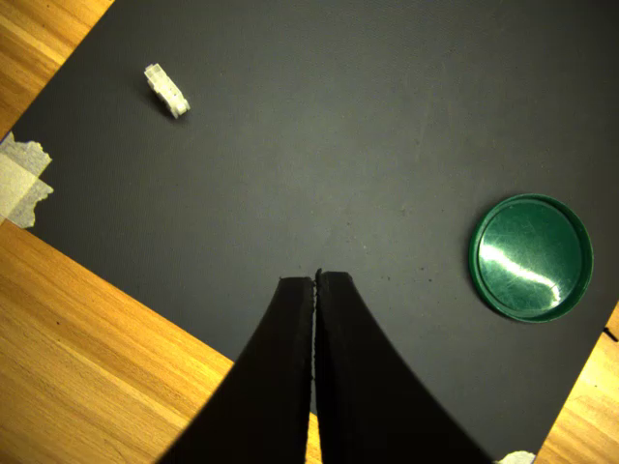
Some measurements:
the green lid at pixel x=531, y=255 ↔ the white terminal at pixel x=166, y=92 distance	248 mm
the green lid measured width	78 mm
